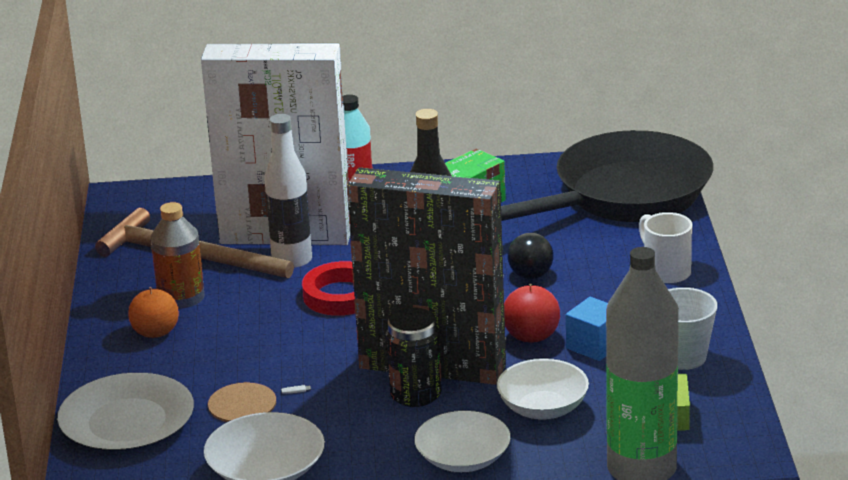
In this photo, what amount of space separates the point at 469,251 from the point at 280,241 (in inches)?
18.02

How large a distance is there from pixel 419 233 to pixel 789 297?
7.152 ft

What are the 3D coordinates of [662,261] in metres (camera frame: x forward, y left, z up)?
(3.261, -0.341, -0.031)

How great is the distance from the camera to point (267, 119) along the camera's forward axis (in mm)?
3319

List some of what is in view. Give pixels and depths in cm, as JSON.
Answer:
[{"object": "bottle", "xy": [177, 257], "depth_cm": 323.3}]

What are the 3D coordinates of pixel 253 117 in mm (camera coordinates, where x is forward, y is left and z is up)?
(3320, 248, 178)

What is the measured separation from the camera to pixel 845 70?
5.971 metres

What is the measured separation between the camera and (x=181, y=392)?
3.054 meters

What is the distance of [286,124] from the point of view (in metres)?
3.265

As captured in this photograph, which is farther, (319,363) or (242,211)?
(242,211)

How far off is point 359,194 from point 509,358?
0.333 meters

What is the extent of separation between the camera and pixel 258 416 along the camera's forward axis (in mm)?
2967

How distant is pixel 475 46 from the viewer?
620.0 cm

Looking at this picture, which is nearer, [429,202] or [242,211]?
[429,202]

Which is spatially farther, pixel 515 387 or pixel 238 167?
pixel 238 167

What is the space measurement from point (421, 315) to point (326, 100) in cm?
44.2

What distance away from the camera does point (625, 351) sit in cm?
276.4

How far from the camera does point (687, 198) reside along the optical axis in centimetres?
342.4
